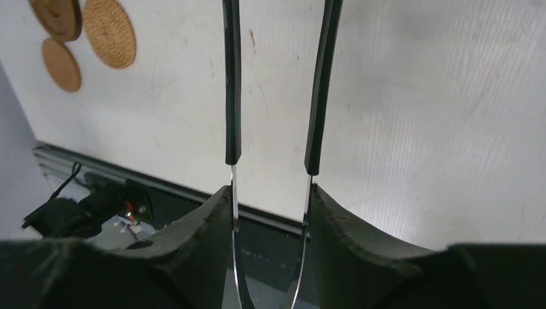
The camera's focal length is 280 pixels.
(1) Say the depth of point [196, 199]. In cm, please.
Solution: roughly 47.1 cm
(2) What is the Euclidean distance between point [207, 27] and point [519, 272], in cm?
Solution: roughly 34.5 cm
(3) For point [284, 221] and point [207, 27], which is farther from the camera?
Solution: point [284, 221]
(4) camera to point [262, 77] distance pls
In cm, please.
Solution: roughly 31.4 cm
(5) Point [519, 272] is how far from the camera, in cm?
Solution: roughly 3.1 cm
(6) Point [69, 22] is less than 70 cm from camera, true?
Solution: yes
